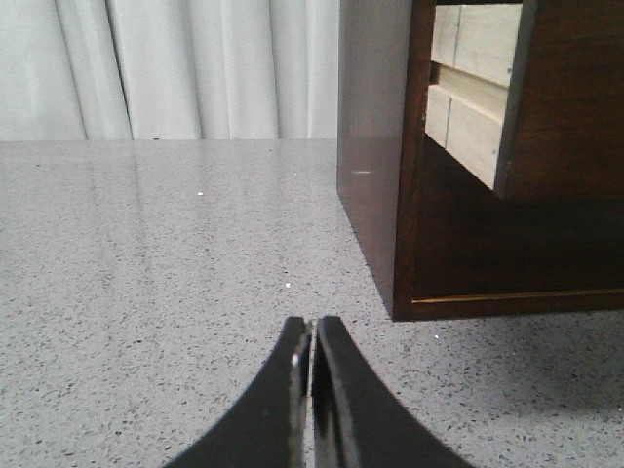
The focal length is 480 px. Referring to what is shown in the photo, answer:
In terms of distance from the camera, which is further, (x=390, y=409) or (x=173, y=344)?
(x=173, y=344)

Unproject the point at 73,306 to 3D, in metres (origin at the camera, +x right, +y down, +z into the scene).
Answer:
(-0.153, 0.059, 0.311)

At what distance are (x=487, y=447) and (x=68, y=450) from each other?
17.8 cm

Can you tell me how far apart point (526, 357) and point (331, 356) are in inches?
8.16

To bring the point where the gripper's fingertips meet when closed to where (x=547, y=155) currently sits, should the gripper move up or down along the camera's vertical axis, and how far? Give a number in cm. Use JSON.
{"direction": "up", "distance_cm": 5.2}

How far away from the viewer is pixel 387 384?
0.242 metres

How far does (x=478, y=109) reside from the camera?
0.598 ft

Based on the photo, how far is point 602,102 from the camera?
0.149 metres

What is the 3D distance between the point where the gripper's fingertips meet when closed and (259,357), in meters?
0.154

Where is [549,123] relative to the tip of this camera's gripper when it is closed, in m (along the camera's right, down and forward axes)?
(0.074, -0.061, 0.034)

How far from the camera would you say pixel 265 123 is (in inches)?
28.87

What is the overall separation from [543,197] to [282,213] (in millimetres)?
318

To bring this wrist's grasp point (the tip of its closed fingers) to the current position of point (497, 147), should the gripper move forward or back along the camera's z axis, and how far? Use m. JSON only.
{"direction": "forward", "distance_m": 0.049}

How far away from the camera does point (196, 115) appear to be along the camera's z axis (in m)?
0.731

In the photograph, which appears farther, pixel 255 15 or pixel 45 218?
pixel 255 15

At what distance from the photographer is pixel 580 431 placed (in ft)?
0.701

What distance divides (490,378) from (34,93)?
723 mm

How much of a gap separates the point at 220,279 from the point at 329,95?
45.0cm

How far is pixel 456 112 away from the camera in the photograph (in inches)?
8.11

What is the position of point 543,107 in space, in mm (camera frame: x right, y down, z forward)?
(71, -33, 149)

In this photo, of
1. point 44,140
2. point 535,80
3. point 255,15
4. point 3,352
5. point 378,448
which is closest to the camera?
point 378,448

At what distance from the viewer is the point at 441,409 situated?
0.226m

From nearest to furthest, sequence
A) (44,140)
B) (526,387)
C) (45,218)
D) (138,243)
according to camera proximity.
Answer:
(526,387) < (138,243) < (45,218) < (44,140)

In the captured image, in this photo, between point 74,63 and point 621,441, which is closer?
point 621,441

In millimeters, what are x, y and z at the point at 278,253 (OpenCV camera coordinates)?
(-27, 30, 378)

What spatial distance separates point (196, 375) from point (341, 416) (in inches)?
7.62

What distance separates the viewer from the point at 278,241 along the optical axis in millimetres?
399
